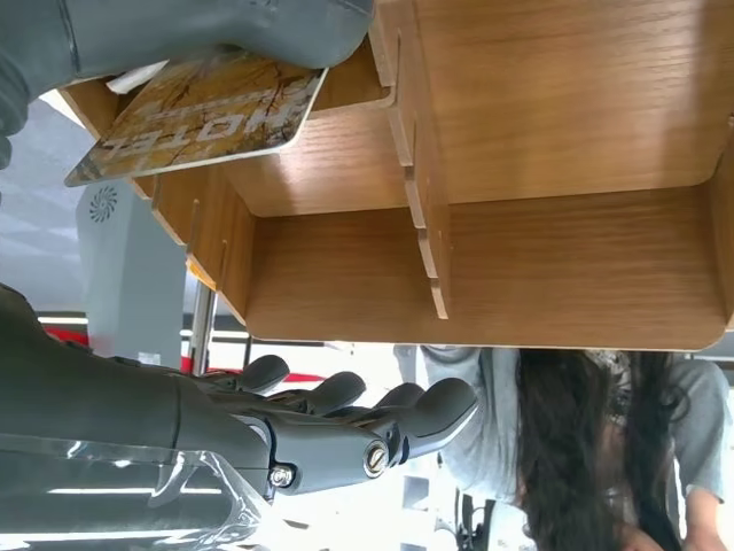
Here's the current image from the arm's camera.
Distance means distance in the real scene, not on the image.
How much distance lies between the spot at pixel (613, 289) and the spot at pixel (595, 195), point to point? -> roughly 38 millimeters
What is the distance between the camera and the spot at pixel (673, 227)? -> roughly 191 millimeters
For this image, determine the depth of the spot at pixel (466, 312). -> roughly 204 millimeters
Does the spot at pixel (595, 195) fall at a range of less than 300 millimeters from the camera? Return a boolean. -> true
Guess how far the spot at pixel (359, 64) is from the lens. -> roughly 132 millimeters
From the camera's point of view, is the spot at pixel (466, 509) or the spot at pixel (523, 219) farther away? -> the spot at pixel (466, 509)
Looking at this photo, what's the depth of the spot at pixel (613, 289)? -> roughly 192 millimeters
